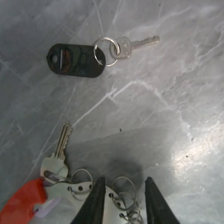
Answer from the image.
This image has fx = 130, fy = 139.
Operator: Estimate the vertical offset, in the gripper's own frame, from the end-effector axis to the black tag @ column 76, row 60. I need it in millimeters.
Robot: up 78 millimeters
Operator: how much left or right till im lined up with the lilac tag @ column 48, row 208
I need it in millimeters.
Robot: left 72 millimeters
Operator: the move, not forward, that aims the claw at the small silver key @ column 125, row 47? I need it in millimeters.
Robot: right 1 millimeter, up 87 millimeters
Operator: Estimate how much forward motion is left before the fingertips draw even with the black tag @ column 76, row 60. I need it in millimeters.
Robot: 43 millimeters
